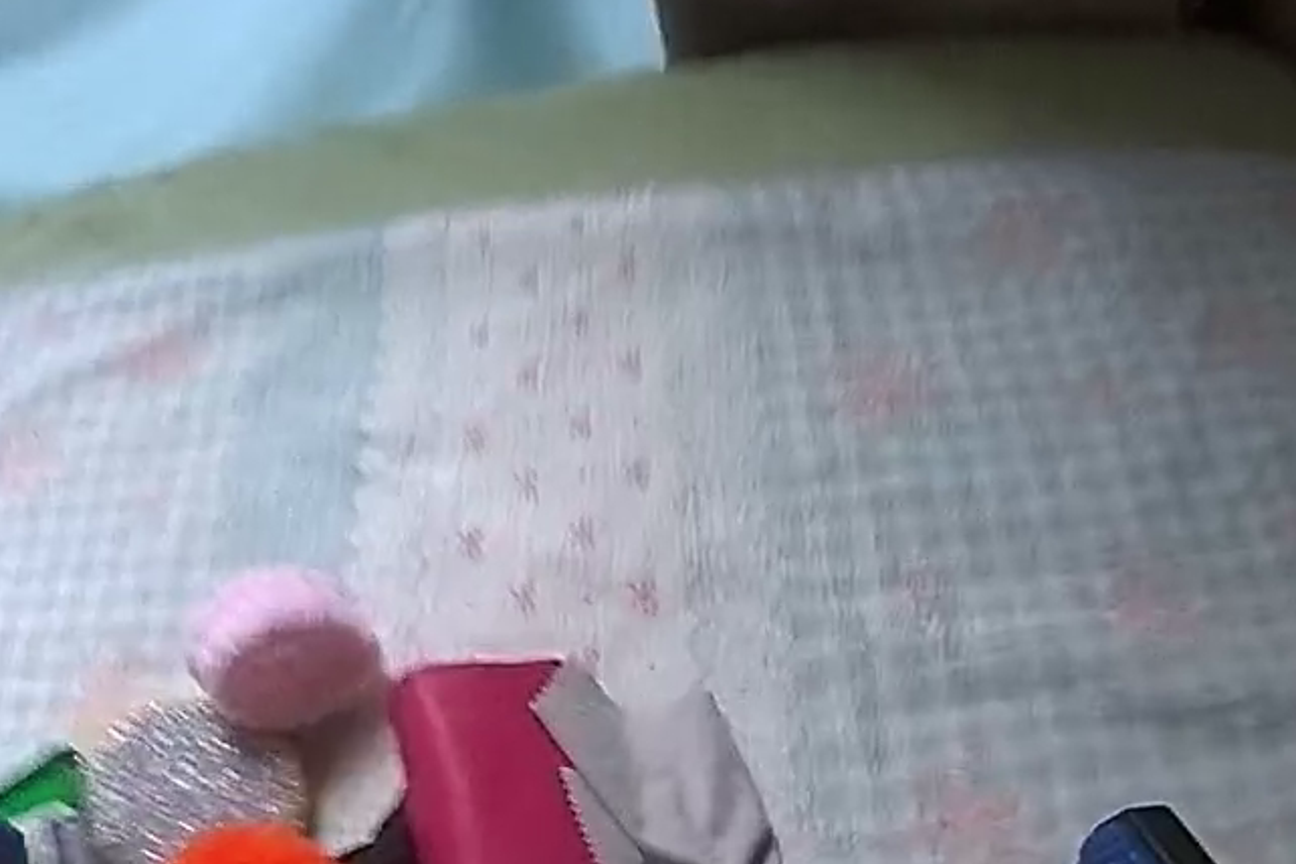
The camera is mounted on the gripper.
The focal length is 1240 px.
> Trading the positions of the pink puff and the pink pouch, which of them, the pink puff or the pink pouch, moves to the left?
The pink pouch
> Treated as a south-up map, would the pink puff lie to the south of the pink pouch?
Yes
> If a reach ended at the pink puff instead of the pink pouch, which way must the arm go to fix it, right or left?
Right
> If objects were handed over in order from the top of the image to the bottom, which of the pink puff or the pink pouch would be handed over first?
The pink puff
